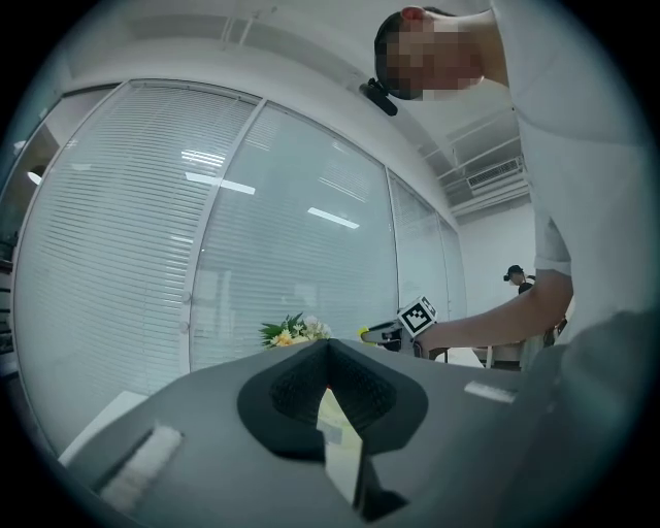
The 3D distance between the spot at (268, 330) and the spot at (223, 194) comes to 53.3 cm.
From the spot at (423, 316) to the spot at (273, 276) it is 50.2 cm.
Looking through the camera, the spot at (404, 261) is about 108.7 cm away.
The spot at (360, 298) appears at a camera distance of 78.2 cm.
